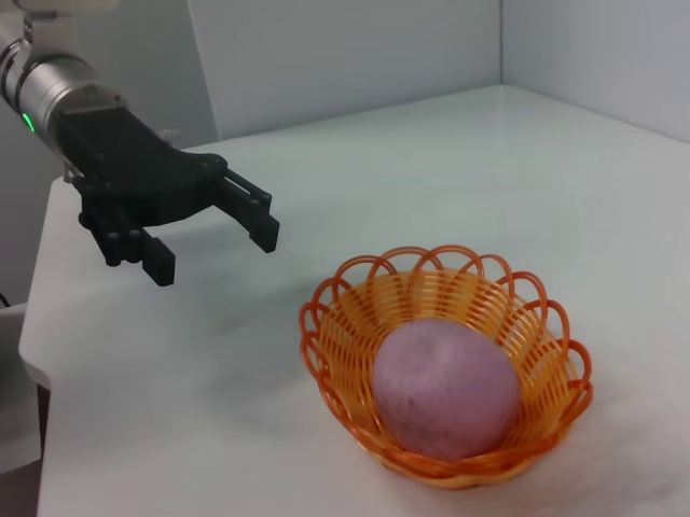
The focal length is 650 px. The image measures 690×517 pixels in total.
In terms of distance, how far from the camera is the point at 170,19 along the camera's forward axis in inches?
40.30

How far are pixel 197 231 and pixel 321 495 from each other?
13.05 inches

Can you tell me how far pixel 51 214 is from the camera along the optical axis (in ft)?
2.123

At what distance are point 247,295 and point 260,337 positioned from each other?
0.057 meters

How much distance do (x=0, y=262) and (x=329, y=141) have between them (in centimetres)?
72.0

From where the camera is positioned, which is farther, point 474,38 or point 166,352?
point 474,38

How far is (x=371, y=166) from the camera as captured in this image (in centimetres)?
66.0

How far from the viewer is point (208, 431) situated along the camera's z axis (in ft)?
1.091

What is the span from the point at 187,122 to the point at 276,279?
714mm

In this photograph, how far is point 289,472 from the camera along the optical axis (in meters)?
0.300

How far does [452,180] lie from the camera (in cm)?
59.8

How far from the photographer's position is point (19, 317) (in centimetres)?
91.3

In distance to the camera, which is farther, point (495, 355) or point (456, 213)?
point (456, 213)

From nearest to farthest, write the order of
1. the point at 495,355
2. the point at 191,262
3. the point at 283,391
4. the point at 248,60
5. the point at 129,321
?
the point at 495,355 → the point at 283,391 → the point at 129,321 → the point at 191,262 → the point at 248,60

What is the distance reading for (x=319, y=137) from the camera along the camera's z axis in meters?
0.774

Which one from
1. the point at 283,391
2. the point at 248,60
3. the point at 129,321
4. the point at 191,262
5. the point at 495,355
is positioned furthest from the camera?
the point at 248,60

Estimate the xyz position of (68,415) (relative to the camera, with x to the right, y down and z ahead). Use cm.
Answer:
(-15.4, 8.5, 35.9)

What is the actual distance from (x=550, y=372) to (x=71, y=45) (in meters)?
0.333

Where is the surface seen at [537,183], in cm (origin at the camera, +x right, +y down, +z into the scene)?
(16.0, -6.6, 56.5)

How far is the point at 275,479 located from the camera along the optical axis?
0.297 metres

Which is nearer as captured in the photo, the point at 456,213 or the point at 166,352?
the point at 166,352

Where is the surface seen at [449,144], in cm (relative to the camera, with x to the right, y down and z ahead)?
(10.2, -12.2, 68.9)

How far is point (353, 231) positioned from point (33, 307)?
24.3cm
